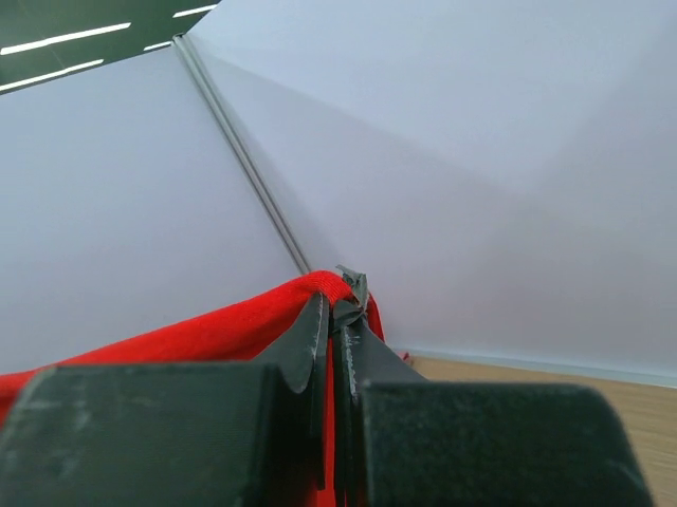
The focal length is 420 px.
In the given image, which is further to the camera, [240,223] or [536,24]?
[240,223]

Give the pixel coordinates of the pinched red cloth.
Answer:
(243, 327)

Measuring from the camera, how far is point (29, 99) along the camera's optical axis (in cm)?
76.0

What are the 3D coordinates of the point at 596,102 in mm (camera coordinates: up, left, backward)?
(209, -356, -569)

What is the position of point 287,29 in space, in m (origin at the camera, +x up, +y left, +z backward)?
(0.430, 0.101, -0.788)

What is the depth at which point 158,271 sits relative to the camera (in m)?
0.907

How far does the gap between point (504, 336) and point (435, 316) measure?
0.535 ft

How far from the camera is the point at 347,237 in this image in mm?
1021

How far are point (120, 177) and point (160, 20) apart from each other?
276.6 centimetres

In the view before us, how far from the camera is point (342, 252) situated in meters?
1.069

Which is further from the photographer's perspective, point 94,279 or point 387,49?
point 94,279

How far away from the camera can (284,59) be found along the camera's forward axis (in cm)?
83.3

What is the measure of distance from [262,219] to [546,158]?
0.709 metres

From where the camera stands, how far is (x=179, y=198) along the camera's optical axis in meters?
0.952

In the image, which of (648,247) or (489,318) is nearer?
(648,247)

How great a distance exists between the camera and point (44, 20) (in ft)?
8.228

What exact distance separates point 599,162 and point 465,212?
0.787ft

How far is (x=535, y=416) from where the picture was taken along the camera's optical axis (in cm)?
3.2
